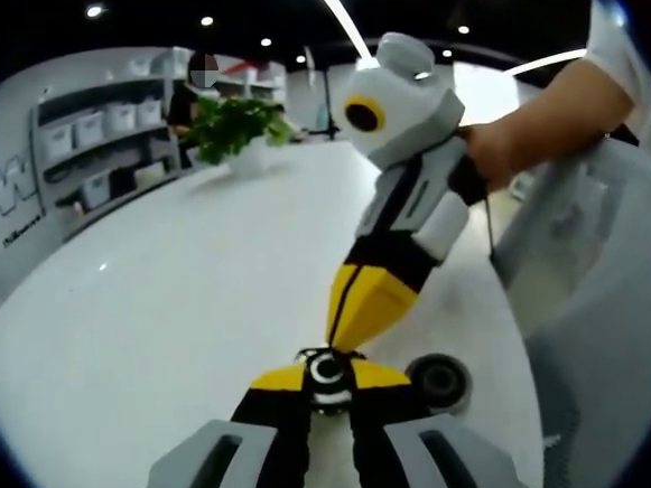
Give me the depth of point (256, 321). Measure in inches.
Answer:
roughly 7.1 in
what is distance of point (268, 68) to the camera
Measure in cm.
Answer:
roughly 338.9 cm
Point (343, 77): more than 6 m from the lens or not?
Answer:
no
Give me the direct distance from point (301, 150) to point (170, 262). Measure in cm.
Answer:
roughly 116.1 cm
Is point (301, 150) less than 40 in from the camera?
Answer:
no
